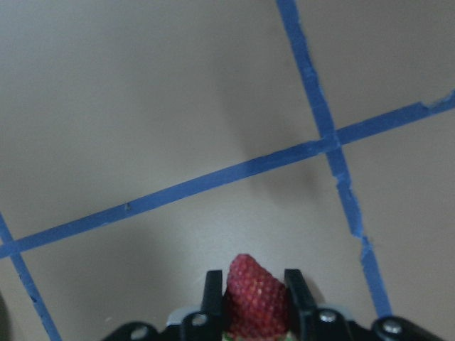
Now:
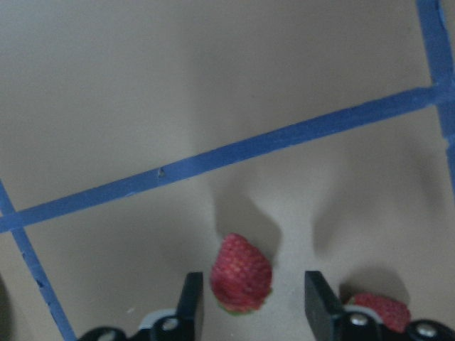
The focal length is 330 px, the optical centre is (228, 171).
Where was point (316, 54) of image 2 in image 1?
[236, 118]
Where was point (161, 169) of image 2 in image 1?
[128, 204]
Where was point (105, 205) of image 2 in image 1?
[85, 233]
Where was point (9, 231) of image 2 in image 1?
[8, 257]
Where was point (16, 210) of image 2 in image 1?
[14, 239]
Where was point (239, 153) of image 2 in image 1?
[186, 191]
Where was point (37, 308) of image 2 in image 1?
[31, 320]
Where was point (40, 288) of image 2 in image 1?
[34, 303]
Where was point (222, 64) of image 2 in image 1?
[169, 126]
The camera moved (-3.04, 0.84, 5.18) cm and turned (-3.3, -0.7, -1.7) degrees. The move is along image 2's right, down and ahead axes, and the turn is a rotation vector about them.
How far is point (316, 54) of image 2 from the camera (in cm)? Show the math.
Match in image 1: (236, 118)
Lens distortion: small
Corrected for the turn = (236, 118) rotated by (3.3, 0.7, 1.7) degrees = (242, 99)
Parallax in x = 242 − 316 = -74 px
Pixels from centre = 242 − 228 = 14 px
Depth = (focal length × move right − pixels from centre × move ahead) / parallax = (330 × (-3.04) − 14 × 5.18) / (-74) = (-1003.2 − 72.52) / (-74) = -1075.72 / (-74) = 14.5 cm
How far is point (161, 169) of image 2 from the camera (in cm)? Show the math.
Match in image 1: (128, 204)
Lens distortion: small
Corrected for the turn = (128, 204) rotated by (3.3, 0.7, 1.7) degrees = (132, 182)
Parallax in x = 132 − 161 = -29 px
Pixels from centre = 132 − 228 = -96 px
Depth = (focal length × move right − pixels from centre × move ahead) / parallax = (330 × (-3.04) − (-96) × 5.18) / (-29) = (-1003.2 − (-497.28)) / (-29) = -505.92 / (-29) = 17.4 cm
